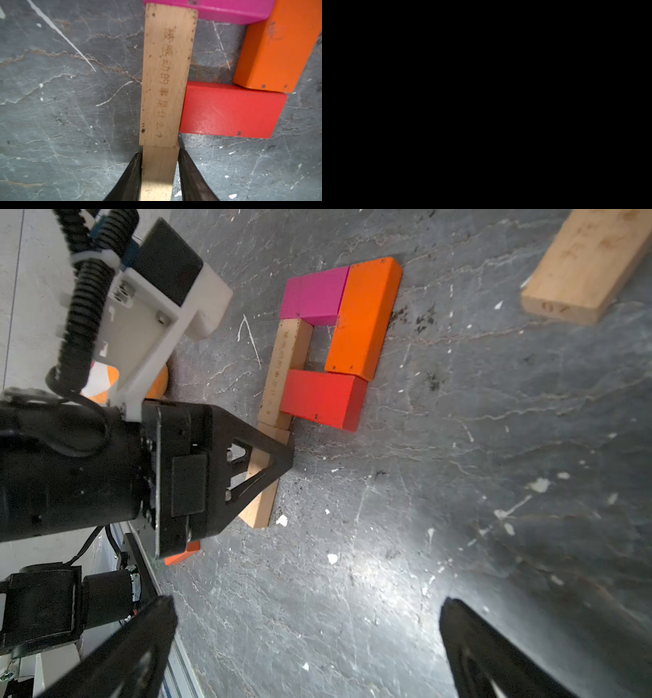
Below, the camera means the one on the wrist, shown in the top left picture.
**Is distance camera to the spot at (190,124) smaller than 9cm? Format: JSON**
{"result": true}

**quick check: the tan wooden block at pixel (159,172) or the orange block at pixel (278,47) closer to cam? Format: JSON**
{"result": "orange block"}

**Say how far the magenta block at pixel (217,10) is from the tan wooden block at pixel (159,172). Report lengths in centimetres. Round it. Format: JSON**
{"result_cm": 10}

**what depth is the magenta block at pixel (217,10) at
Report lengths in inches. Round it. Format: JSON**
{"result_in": 2}

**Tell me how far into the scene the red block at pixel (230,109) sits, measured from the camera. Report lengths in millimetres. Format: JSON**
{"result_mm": 66}

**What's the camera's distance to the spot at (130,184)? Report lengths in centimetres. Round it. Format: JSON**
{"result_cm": 6}

